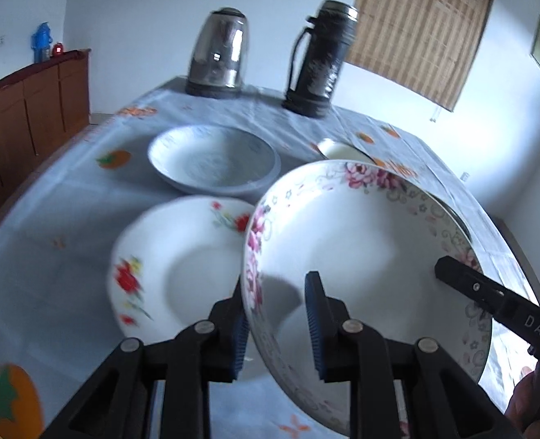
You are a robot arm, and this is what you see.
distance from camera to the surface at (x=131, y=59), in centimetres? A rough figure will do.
155 centimetres
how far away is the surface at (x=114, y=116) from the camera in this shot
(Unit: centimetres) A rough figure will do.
41 centimetres
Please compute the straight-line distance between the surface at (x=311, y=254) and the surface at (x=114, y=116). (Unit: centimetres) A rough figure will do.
49 centimetres
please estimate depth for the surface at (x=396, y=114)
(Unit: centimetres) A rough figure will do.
180 centimetres
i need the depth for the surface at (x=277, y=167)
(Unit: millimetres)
323 millimetres
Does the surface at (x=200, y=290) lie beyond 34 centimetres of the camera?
no
